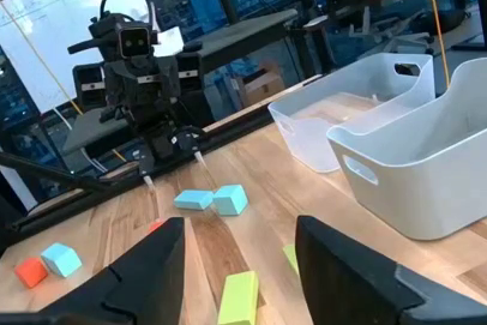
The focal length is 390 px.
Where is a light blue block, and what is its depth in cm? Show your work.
Location: (61, 259)
Opposite edges: (49, 268), (75, 250)
Apparent span = √((75 - 49)² + (268 - 250)²) = 32 px
Actual span ≈ 4.3 cm
Distance from the camera = focal length · actual span / apparent span = 390 · 4.3 / 32 = 52.4 cm
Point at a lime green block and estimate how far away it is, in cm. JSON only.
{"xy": [238, 314], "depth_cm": 32.9}
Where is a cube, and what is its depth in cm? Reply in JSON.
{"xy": [29, 271], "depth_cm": 56.7}
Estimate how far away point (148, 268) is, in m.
0.074
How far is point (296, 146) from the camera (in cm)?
55.9
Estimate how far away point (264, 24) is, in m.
1.209
